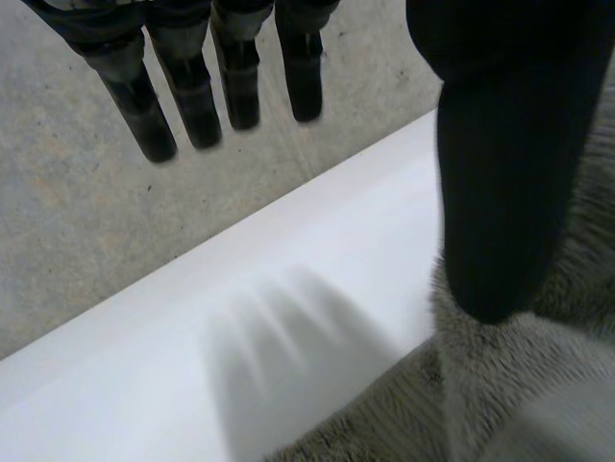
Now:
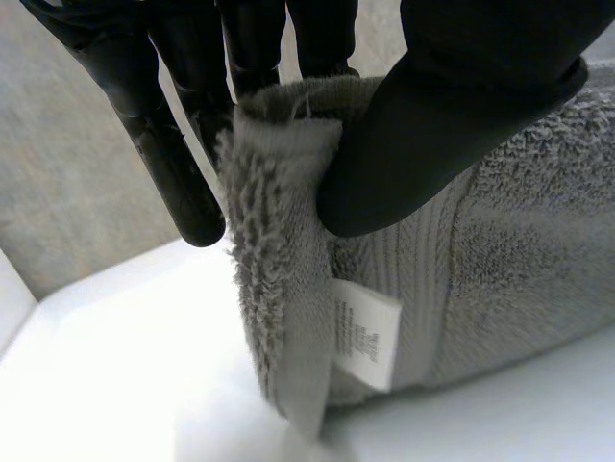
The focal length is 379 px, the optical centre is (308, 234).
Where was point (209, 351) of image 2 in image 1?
out of view
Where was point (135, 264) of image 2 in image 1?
[58, 339]
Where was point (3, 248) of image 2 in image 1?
out of view
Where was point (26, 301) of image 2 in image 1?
out of view
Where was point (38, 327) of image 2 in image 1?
out of view
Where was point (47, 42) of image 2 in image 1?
out of view
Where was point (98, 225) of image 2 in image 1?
out of view
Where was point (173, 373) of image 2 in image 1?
out of view
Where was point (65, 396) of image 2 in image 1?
out of view
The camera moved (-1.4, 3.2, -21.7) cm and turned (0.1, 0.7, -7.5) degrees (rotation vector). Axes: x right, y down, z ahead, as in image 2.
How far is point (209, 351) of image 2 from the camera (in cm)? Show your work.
In image 1: out of view, so can't triangulate
Depth by eye ≈ 37.7 cm
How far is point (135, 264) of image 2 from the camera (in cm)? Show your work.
In image 1: (58, 339)
Lens distortion: small
Without the rotation = (58, 339) rotated by (-0.1, -0.7, 7.5) degrees = (39, 306)
Shift in x = 39 - 135 = -96 px
Pixels from centre = 39 - 308 = -269 px
Depth = (focal length · move right - pixels from centre · move ahead) / shift = (379 · (-1.4) - (-269) · (-21.7)) / (-96) = (-530.6 - 5837.3) / (-96) = -6367.9 / (-96) = 66.3 cm
